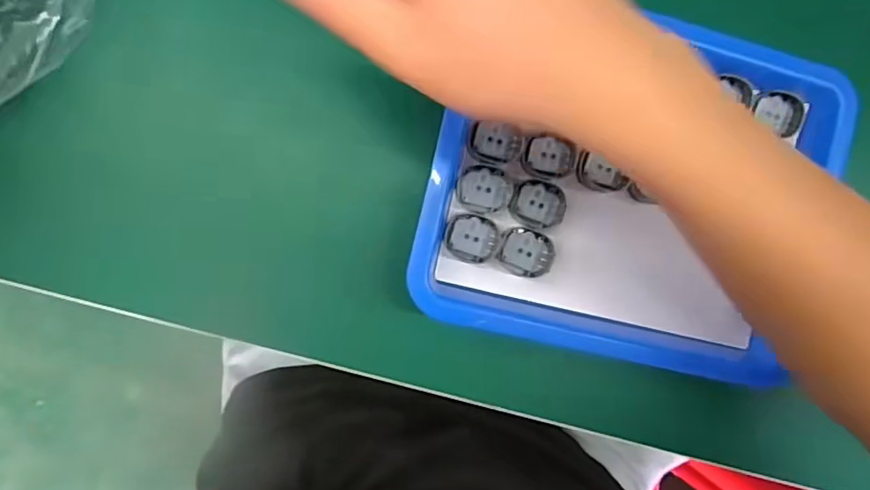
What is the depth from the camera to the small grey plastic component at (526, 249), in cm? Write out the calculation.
Opposite edges: (497, 254), (554, 254)
Real size parallel to the image plane ≈ 3.0 cm
Apparent size = 554 − 497 = 57 px
Focal length ≈ 590 px
Distance from the camera = focal length × real size / apparent size = 590 × 3.0 / 57 = 31.1 cm
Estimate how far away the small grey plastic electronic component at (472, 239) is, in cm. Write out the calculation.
Opposite edges: (444, 239), (499, 238)
Real size parallel to the image plane ≈ 2.9 cm
Apparent size = √((499 − 444)² + (239 − 238)²) = 55 px
Distance from the camera = focal length × real size / apparent size = 590 × 2.9 / 55 = 31.1 cm
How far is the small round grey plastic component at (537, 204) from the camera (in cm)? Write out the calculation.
Opposite edges: (509, 205), (566, 205)
Real size parallel to the image plane ≈ 3.0 cm
Apparent size = 566 − 509 = 57 px
Distance from the camera = focal length × real size / apparent size = 590 × 3.0 / 57 = 31.1 cm
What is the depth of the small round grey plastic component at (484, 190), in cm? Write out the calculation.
Opposite edges: (455, 189), (513, 189)
Real size parallel to the image plane ≈ 3.0 cm
Apparent size = 513 − 455 = 58 px
Distance from the camera = focal length × real size / apparent size = 590 × 3.0 / 58 = 30.5 cm
